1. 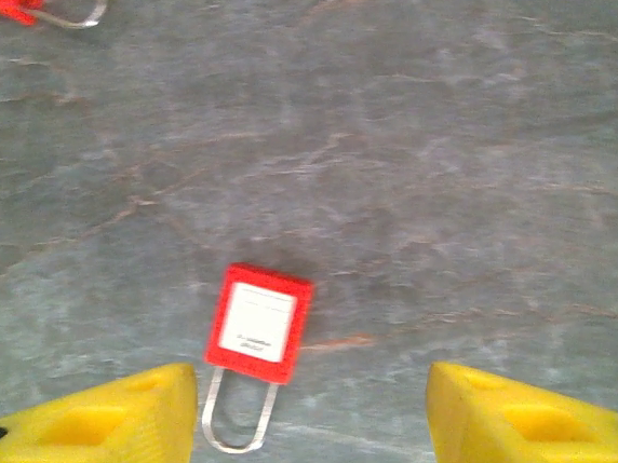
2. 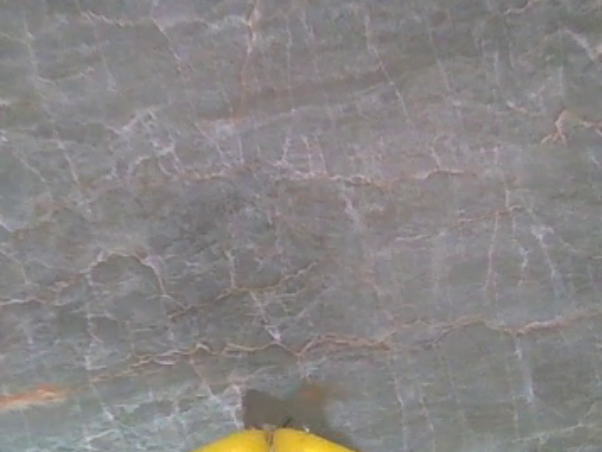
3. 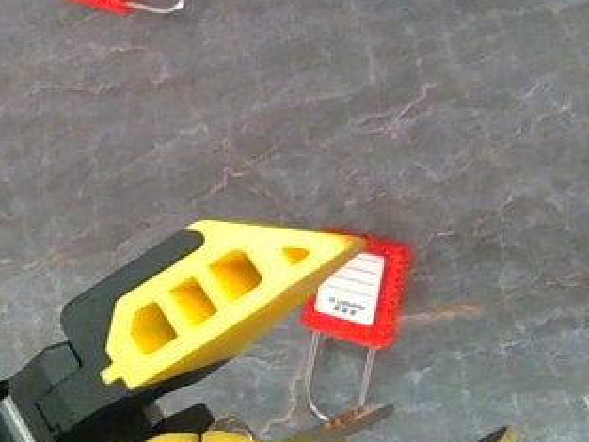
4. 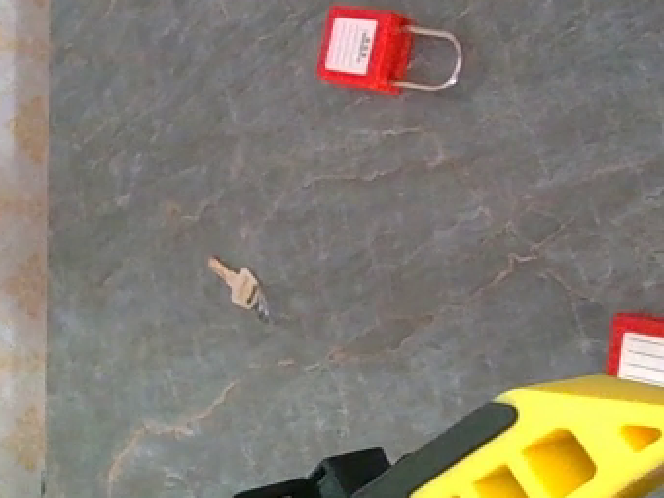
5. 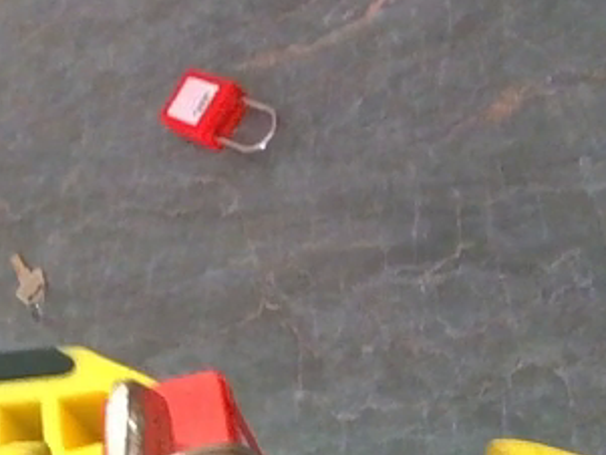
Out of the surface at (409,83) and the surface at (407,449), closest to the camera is the surface at (407,449).
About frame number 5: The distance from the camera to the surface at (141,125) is 51.9cm.
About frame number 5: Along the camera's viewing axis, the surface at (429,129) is 39.0cm out.
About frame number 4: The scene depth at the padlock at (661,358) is 27.9cm.
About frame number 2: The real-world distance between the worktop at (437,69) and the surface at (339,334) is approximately 9.4cm.
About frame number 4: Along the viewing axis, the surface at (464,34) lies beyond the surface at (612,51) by 5.5cm.
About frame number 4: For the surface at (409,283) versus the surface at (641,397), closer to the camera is the surface at (641,397).
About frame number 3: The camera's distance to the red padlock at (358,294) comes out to 32.3cm.
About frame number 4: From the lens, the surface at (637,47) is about 31.1cm away.
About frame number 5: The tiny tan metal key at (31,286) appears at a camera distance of 50.8cm.
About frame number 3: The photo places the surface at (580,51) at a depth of 30.6cm.
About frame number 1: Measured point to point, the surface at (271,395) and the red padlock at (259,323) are 4.0cm apart.
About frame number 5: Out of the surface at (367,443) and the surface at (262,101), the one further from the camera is the surface at (262,101).
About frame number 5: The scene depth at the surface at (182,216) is 46.1cm.
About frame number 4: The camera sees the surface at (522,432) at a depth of 12.9cm.
